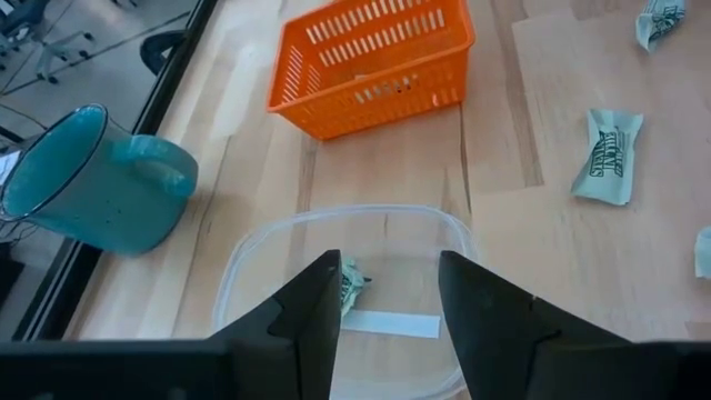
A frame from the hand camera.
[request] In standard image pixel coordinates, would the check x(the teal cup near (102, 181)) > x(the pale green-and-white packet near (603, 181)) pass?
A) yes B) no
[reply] B
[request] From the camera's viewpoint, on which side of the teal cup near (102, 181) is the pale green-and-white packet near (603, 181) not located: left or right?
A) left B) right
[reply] A
